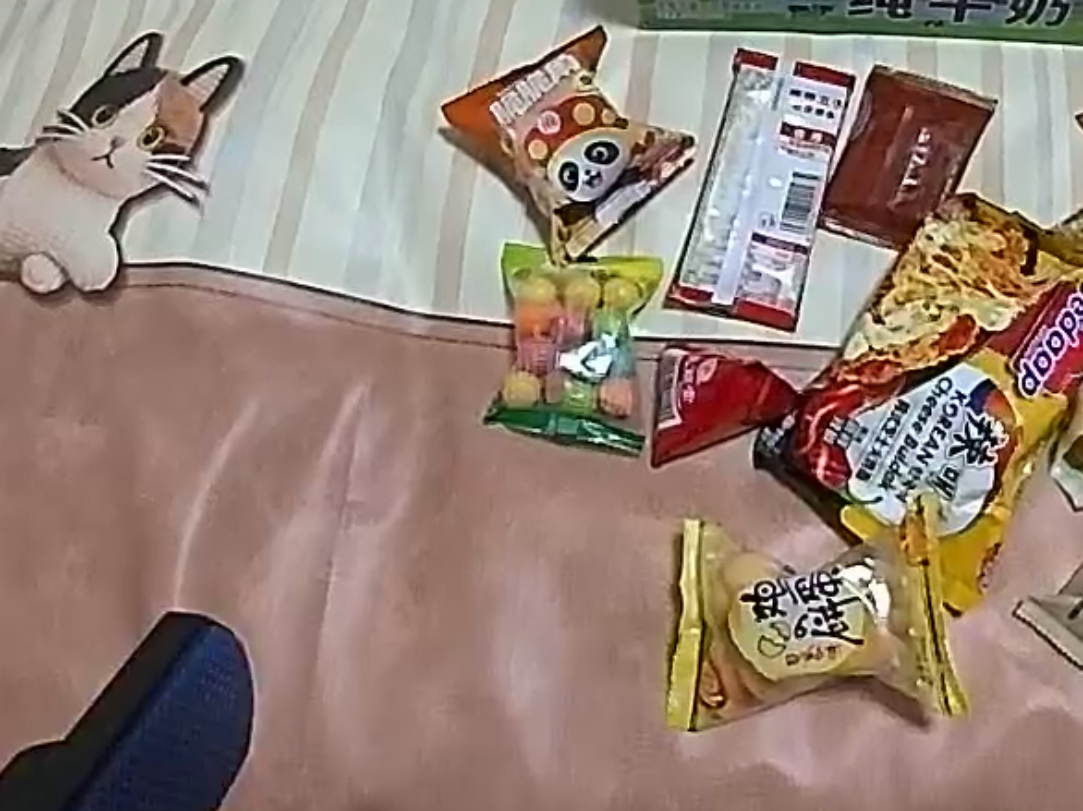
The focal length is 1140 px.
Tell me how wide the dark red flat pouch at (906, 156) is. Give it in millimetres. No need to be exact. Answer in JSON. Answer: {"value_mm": 59}
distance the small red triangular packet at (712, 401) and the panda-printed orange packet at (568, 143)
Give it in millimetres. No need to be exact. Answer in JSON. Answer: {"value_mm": 138}
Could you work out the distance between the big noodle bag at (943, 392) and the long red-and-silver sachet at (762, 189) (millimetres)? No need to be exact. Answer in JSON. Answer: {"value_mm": 136}
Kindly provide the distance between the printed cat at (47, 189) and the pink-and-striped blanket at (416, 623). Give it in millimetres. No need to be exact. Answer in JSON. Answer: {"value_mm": 305}
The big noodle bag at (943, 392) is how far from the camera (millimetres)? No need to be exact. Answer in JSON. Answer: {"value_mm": 473}
